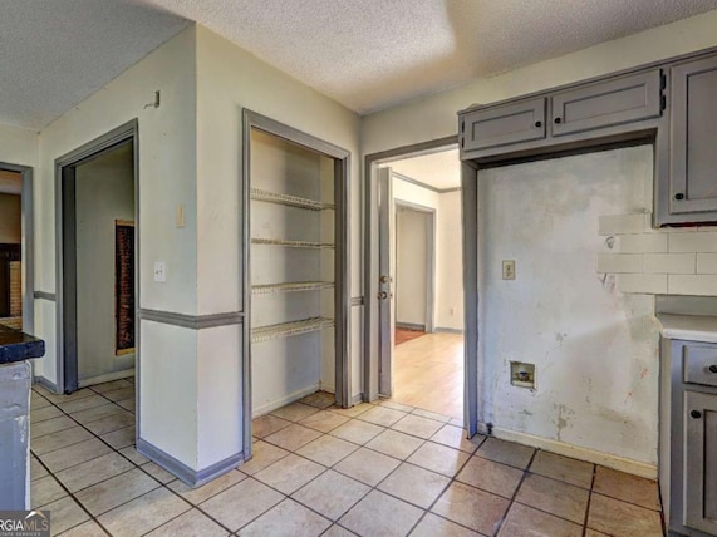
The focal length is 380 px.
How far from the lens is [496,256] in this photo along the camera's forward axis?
2573 millimetres

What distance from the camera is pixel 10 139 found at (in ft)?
11.7

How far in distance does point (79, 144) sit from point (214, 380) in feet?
7.60

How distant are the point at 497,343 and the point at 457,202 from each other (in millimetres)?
3946

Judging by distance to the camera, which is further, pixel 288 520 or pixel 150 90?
pixel 150 90

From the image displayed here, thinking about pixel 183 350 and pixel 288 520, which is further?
pixel 183 350

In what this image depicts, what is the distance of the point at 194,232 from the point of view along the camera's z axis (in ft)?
6.78

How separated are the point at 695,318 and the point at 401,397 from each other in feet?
7.19

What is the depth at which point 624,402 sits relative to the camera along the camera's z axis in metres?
2.12

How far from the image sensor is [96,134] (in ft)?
9.42

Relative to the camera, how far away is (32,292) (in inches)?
149

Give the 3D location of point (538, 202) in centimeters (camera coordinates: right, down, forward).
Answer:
(115, -42, 240)

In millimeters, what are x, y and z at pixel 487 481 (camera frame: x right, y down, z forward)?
(706, 1159, 2044)

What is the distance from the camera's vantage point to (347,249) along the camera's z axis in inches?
121

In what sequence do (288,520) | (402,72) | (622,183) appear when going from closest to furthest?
(288,520), (622,183), (402,72)

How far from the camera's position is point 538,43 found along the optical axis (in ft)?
7.08

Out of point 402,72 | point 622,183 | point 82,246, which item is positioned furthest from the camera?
point 82,246

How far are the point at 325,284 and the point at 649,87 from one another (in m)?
2.42

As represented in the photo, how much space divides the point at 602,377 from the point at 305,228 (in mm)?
2451

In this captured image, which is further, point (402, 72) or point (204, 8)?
point (402, 72)

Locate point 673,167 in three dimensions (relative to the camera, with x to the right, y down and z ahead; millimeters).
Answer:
(1462, -468, 1710)

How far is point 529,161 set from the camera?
242 cm

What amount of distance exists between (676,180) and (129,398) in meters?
4.13
